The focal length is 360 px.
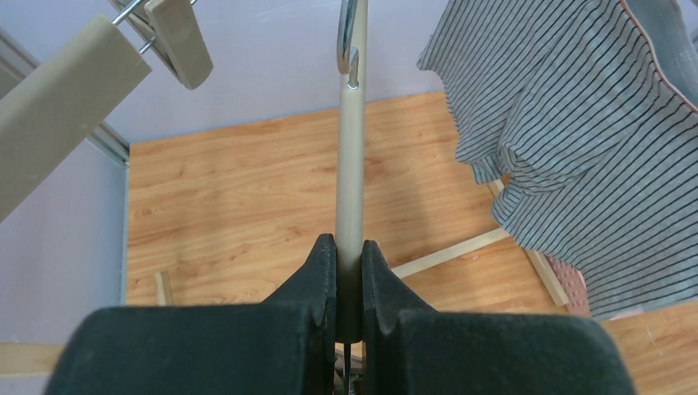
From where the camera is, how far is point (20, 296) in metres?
0.425

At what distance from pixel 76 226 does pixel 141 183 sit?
5.45 inches

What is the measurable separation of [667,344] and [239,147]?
78.9cm

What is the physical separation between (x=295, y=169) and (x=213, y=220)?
17.2 cm

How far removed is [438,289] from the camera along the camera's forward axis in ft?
1.902

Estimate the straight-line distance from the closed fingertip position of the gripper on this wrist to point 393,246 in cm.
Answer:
46.6

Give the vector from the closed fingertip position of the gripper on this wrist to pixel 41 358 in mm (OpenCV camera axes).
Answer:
(-262, 113, 145)

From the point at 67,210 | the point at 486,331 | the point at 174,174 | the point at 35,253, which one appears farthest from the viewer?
the point at 174,174

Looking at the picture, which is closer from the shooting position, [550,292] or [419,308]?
[419,308]

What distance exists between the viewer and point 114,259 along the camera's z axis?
1.992 feet

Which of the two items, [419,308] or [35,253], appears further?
[35,253]

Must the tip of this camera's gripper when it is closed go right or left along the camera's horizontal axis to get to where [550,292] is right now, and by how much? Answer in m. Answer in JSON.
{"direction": "right", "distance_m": 0.317}

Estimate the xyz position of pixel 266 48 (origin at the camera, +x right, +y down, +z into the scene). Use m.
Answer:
(-0.139, -0.237, 0.551)

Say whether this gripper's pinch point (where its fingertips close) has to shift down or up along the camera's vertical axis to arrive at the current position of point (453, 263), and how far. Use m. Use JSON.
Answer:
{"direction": "down", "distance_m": 0.086}

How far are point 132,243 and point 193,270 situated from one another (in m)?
0.121

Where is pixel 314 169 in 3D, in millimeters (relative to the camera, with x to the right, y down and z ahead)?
(-75, -60, 663)

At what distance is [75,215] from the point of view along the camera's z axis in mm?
538

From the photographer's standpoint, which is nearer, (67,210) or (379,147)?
(67,210)

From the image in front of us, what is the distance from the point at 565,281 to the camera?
0.547m

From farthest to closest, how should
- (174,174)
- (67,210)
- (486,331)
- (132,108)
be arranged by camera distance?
(174,174)
(132,108)
(67,210)
(486,331)

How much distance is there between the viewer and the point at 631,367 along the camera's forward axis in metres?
0.535

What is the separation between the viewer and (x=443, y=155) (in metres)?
0.676

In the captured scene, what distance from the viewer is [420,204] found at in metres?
0.637

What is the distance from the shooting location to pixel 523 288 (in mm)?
580

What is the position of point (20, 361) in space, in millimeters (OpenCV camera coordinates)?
(-264, 127, 278)

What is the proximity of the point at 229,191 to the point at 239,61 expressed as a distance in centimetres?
22.5

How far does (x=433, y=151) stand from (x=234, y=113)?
15.16 inches
